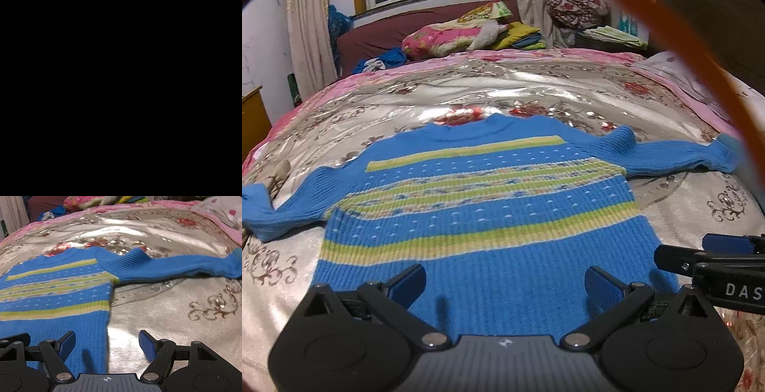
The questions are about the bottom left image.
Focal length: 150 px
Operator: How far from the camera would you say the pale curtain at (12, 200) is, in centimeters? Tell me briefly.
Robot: In this image, the depth of the pale curtain at (12, 200) is roughly 142 cm.
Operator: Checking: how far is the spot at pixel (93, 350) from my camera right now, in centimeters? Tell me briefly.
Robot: From the viewpoint of this photo, the spot at pixel (93, 350) is 17 cm away.
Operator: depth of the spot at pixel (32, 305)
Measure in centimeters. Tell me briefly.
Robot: The camera is separated from the spot at pixel (32, 305) by 24 cm.
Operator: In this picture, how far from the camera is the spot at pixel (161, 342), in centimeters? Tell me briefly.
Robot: The spot at pixel (161, 342) sits 9 cm from the camera.
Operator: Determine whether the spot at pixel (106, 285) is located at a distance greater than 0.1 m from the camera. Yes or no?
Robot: Yes.
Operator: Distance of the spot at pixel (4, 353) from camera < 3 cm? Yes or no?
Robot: No.
